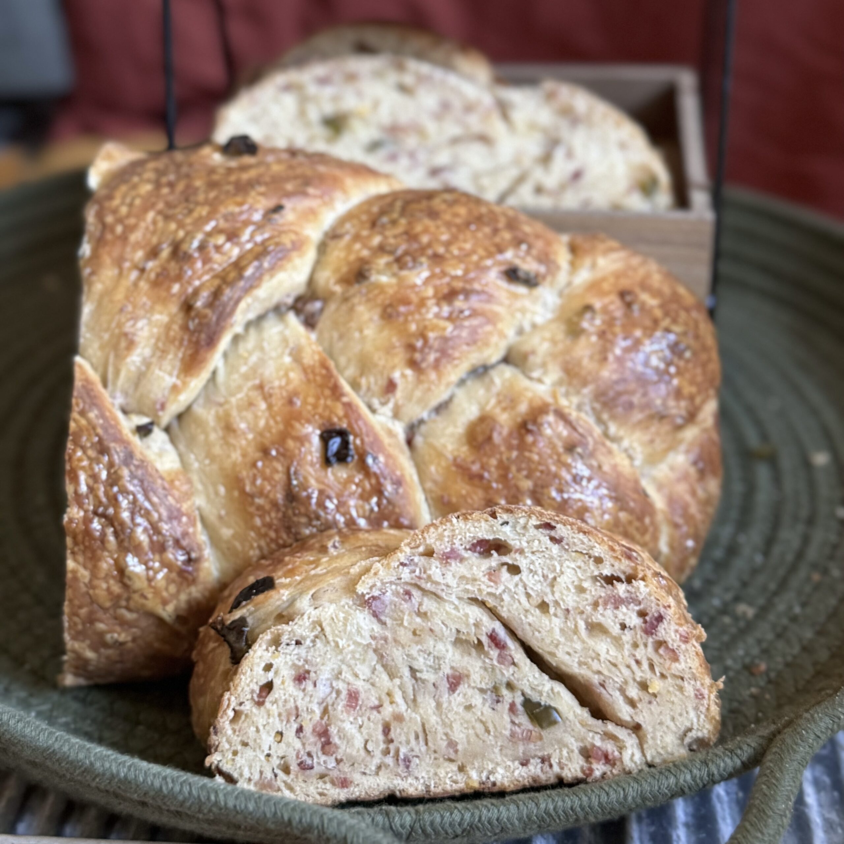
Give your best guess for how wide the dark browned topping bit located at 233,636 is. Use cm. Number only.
0.7
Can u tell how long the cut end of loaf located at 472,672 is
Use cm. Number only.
11.0
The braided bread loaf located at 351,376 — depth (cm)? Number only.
38.8
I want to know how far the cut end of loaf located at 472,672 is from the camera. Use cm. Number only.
35.0
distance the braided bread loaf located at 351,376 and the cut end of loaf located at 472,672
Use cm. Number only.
8.3
